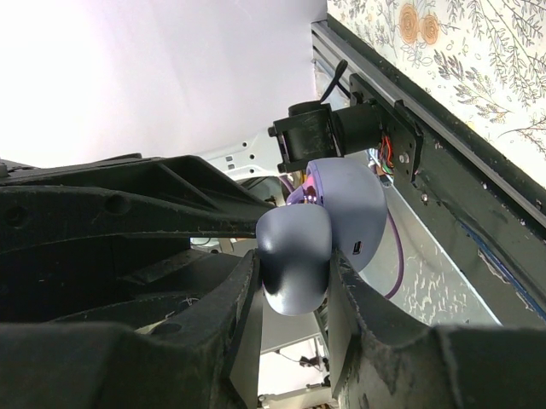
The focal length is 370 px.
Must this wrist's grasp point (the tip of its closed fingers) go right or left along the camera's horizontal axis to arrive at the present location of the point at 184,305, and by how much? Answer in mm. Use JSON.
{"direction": "left", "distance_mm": 49}

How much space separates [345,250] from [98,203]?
0.10 metres

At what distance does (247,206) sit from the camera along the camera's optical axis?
0.600 ft

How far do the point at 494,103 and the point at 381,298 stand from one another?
0.27 meters

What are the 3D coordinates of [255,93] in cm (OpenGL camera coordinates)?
(-3.5, 23.0, -76.9)

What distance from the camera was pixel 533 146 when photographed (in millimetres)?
259

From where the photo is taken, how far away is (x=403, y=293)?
0.59 metres

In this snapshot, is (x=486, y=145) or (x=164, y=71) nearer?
(x=486, y=145)

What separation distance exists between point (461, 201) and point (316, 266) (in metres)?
0.30

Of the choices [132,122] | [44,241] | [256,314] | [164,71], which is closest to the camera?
[256,314]

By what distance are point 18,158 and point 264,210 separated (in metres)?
0.74

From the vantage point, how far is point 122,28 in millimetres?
637

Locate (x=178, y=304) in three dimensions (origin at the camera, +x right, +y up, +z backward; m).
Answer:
(-0.042, -0.045, -0.168)

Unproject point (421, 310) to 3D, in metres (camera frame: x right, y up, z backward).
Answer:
(0.225, -0.161, -0.543)

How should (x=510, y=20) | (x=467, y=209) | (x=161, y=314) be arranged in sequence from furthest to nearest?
(x=467, y=209), (x=510, y=20), (x=161, y=314)

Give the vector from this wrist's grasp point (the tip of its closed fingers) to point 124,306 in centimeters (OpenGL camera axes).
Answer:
(-7.4, -2.4, -1.5)

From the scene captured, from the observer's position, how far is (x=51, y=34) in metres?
0.62

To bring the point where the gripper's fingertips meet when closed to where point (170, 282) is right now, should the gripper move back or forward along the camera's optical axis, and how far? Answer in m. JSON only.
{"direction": "forward", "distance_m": 0.028}

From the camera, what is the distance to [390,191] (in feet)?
1.78

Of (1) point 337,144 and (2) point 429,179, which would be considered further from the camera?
(1) point 337,144

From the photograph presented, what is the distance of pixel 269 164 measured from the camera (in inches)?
18.78

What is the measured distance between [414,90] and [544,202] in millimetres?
197

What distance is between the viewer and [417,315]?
0.56 meters

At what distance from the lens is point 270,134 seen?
0.47 metres

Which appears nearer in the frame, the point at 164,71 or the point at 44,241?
the point at 44,241

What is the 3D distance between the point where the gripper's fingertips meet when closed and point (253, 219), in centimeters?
2.9

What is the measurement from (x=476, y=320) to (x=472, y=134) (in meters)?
0.21
